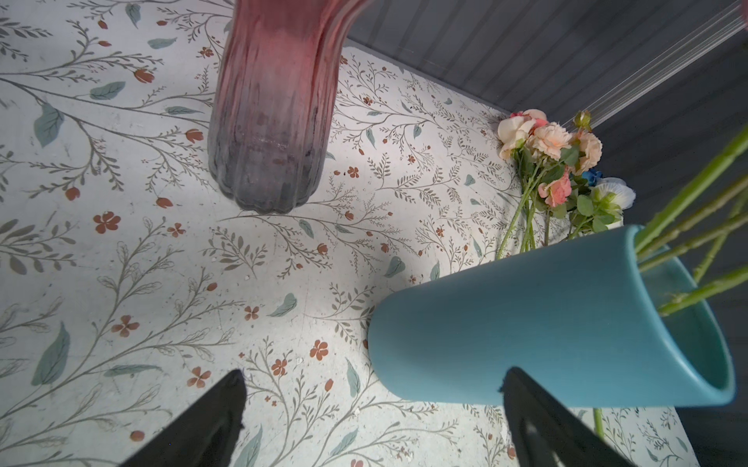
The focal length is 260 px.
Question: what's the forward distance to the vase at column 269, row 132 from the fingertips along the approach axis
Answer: 12.7 cm

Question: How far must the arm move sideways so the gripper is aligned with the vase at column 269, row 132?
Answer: Left: 7.2 cm

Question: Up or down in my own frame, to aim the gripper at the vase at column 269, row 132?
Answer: Up

